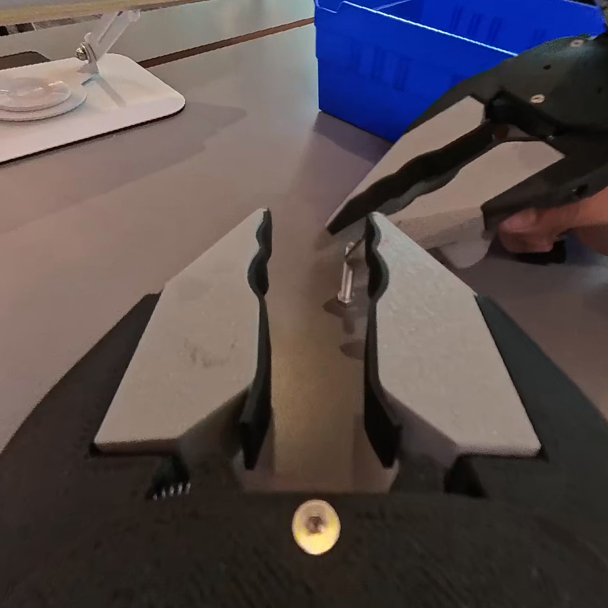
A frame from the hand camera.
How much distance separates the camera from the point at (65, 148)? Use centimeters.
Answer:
31.0 centimeters from the camera.
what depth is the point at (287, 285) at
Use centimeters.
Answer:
Roughly 23.7 centimeters from the viewpoint.
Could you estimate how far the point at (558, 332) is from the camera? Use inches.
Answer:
The depth is 8.9 inches.
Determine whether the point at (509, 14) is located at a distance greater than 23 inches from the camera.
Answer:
no
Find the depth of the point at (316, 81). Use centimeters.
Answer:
I'd estimate 41.9 centimeters.
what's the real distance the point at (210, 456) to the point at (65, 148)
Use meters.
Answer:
It's about 0.333 meters.
